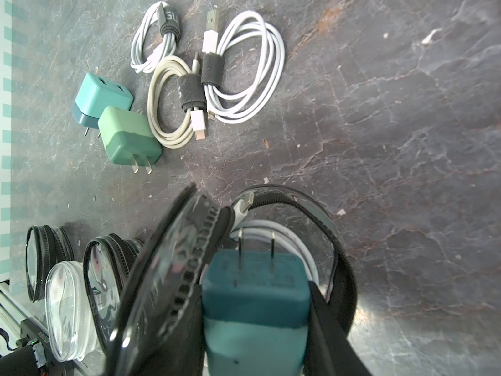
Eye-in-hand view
Q1. Which side of the lighter teal charger at <101, 94> would I tap, left or right as seen in the image, to move it closer to the deep teal charger at <255, 293>?
A. left B. right
A1. A

Q2. In the camera image, which way should you not move to go from the deep teal charger at <255, 293> toward the sage-green charger at <127, 140>, left or right?
A. left B. right
A2. B

Q3. Is the lighter teal charger at <101, 94> less or more of a hazard to an arm working on the left side of the view than to one on the right?
A. less B. more
A3. B

Q4. Rebuilding this photo as paper cutout layers, should the sage-green charger at <127, 140> be placed behind the deep teal charger at <255, 293>?
A. no B. yes
A4. B

Q5. To get the sage-green charger at <127, 140> out of the picture by the longest sideways route, do I slide it right or left?
A. right B. left
A5. A

